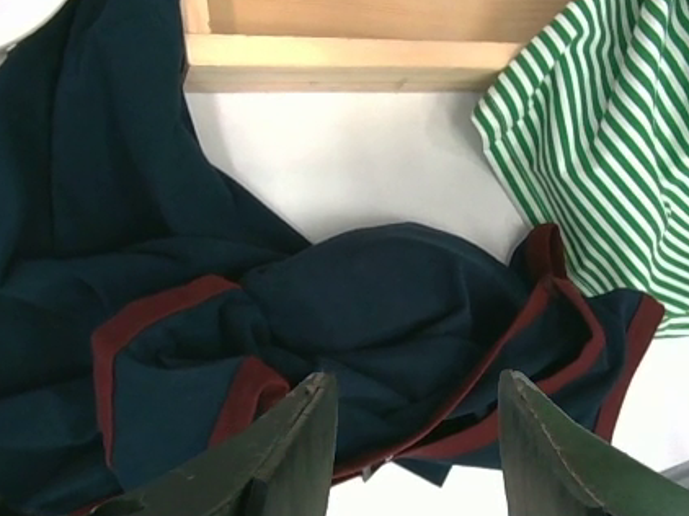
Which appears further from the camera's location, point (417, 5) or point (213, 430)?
point (417, 5)

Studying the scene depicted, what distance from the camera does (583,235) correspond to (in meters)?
0.417

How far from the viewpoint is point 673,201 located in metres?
0.431

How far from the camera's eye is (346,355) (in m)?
0.332

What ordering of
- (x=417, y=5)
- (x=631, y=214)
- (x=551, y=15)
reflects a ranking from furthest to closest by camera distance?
1. (x=551, y=15)
2. (x=417, y=5)
3. (x=631, y=214)

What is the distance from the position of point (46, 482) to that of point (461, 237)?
0.284m

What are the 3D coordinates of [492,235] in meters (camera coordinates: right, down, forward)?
(0.104, -0.015, 0.442)

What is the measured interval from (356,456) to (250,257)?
11.7 centimetres

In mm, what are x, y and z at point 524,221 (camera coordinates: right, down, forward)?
(129, -26, 450)

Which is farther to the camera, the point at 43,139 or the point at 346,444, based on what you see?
the point at 43,139

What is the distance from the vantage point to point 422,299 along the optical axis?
1.138ft

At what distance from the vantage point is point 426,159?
42.8 centimetres

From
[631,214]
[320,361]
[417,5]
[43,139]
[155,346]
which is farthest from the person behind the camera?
[417,5]

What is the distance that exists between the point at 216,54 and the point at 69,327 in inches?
6.27

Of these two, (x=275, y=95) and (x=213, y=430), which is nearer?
(x=213, y=430)

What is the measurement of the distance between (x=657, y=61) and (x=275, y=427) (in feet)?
1.166

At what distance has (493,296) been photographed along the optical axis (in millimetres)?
366

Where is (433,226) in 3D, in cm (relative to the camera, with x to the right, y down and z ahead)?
(6.0, -2.1, 42.8)

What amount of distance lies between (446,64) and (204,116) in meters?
0.144

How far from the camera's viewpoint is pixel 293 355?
0.317m

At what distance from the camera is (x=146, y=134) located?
12.82 inches

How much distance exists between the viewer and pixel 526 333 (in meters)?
0.350

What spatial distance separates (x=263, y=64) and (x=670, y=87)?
25.0 centimetres
